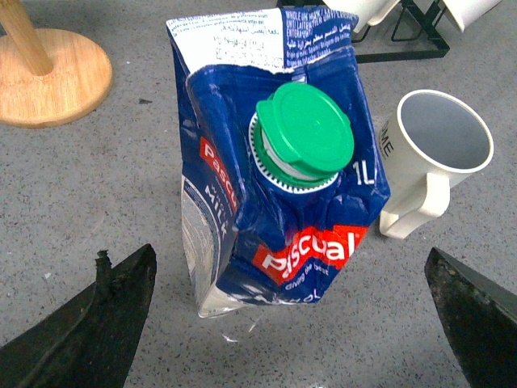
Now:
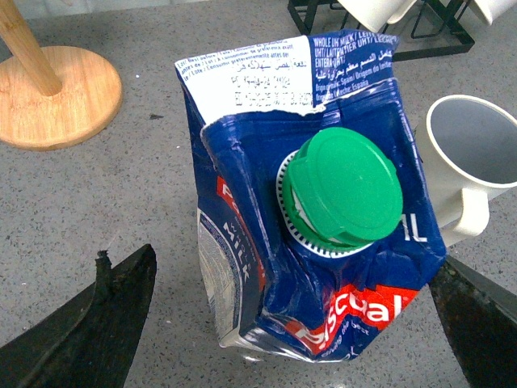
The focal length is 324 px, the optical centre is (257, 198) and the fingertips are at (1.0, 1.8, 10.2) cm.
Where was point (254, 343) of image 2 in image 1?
[229, 291]
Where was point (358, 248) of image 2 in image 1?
[316, 186]
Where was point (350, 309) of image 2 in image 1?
[313, 251]
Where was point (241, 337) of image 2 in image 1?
[217, 288]
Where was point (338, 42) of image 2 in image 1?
[307, 17]
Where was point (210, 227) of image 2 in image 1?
[193, 194]
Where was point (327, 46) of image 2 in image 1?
[297, 19]
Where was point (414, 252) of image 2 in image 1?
[364, 194]
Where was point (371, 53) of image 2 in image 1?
[333, 26]
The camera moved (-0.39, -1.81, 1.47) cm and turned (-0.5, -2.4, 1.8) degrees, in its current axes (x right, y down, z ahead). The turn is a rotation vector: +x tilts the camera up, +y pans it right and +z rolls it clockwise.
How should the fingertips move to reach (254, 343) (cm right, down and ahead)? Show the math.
Match in image 1: (229, 291)
Lens distortion: small
Corrected for the turn = (229, 291) rotated by (0.5, 2.4, -1.8) degrees = (246, 288)
Disparity in y = 288 - 343 = -55 px
Pixels from centre = 288 - 198 = 90 px
Depth = (focal length * move down - pixels from centre * move ahead) / disparity = (324 * (-1.81) - 90 * 1.47) / (-55) = (-586.44 - 132.3) / (-55) = -718.74 / (-55) = 13.1 cm
Right of the camera = (x - centre x) * depth / focal length = (254 - 257) * 13.1 / 324 = -0.1 cm
Down from the camera = (y - centre y) * depth / focal length = (343 - 198) * 13.1 / 324 = 5.9 cm
Offset = (right, down, depth) - fingertips = (-0.1, 5.9, 13.1) - (1.0, 1.8, 10.2) = (-1.1, 4.1, 2.9) cm
Between the fingers? no
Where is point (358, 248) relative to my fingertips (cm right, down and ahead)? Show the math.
Match in image 1: (316, 186)
Lens distortion: small
Corrected for the turn = (316, 186) rotated by (0.5, 2.4, -1.8) degrees = (330, 181)
Disparity in y = 181 - 248 = -67 px
Pixels from centre = 181 - 198 = -17 px
Depth = (focal length * move down - pixels from centre * move ahead) / disparity = (324 * (-1.81) - (-17) * 1.47) / (-67) = (-586.44 - (-24.99)) / (-67) = -561.45 / (-67) = 8.4 cm
Right of the camera = (x - centre x) * depth / focal length = (358 - 257) * 8.4 / 324 = 2.6 cm
Down from the camera = (y - centre y) * depth / focal length = (248 - 198) * 8.4 / 324 = 1.3 cm
Offset = (right, down, depth) - fingertips = (2.6, 1.3, 8.4) - (1.0, 1.8, 10.2) = (1.6, -0.5, -1.8) cm
Between the fingers? maybe
